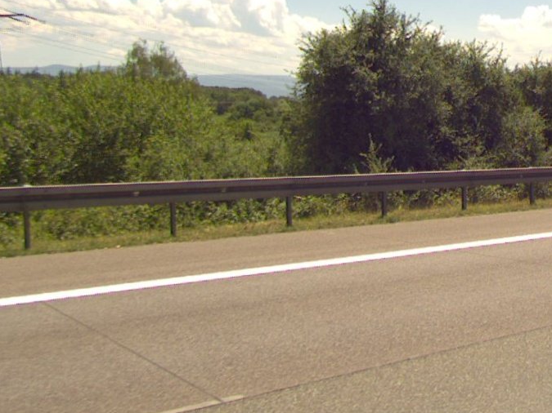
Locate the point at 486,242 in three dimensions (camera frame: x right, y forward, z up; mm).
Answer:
(2788, 10601, -482)

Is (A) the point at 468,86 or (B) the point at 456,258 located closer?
(B) the point at 456,258

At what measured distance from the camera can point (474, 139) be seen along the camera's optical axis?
19705mm

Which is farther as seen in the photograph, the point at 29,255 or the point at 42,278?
the point at 29,255

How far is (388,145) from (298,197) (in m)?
3.66

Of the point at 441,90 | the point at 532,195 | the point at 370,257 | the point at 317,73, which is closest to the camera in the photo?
the point at 370,257

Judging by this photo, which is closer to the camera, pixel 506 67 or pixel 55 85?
pixel 506 67

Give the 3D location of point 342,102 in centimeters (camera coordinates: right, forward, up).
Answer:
(150, 1843, 227)

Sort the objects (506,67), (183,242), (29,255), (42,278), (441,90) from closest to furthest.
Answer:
(42,278) < (29,255) < (183,242) < (441,90) < (506,67)

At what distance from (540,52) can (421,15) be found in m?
5.48

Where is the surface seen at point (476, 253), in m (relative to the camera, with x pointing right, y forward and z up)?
(2.44, 9.78, -0.57)

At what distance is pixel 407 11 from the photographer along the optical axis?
18.5m

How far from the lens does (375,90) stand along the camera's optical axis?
60.0 ft

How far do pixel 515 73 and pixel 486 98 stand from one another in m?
1.00

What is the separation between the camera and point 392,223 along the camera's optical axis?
13169 mm

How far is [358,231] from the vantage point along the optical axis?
39.8 ft

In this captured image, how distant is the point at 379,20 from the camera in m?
18.9

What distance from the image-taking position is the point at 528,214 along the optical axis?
45.9 ft

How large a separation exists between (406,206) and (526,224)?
11.9ft

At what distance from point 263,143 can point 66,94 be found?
12022 millimetres

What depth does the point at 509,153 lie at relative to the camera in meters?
20.4

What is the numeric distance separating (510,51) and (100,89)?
13.5 m

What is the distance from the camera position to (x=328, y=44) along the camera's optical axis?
18337 mm
